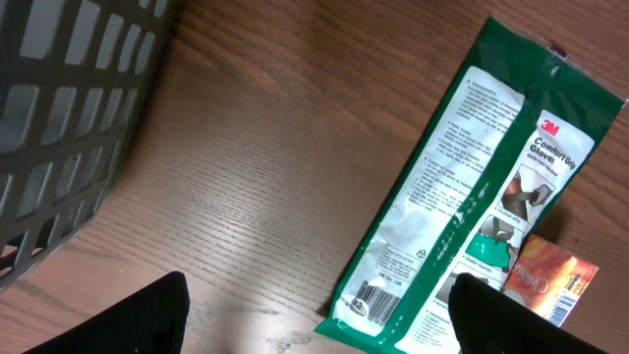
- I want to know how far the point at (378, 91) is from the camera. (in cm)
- 25.6 cm, roughly.
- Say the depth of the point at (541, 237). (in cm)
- Looks like 27.9 cm.
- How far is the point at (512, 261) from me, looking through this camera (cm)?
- Approximately 27.3 cm.
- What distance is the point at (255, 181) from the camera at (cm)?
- The depth is 26.7 cm.
